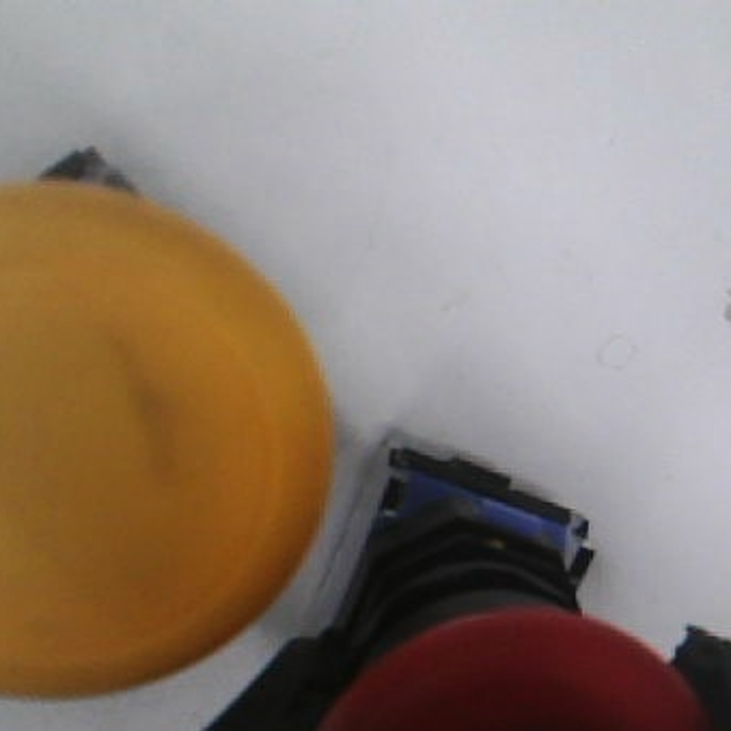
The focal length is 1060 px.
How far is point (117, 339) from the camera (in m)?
0.07
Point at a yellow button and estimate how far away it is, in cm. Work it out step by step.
Position in the image: (78, 430)
Edges: (74, 184), (74, 693)
Span in the image = 693 - 184 = 509 px
Physical span ≈ 3.7 cm
Depth = focal length · physical span / span in the image = 1060 · 3.7 / 509 = 7.7 cm
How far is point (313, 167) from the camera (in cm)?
14.6
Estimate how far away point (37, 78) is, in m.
0.13
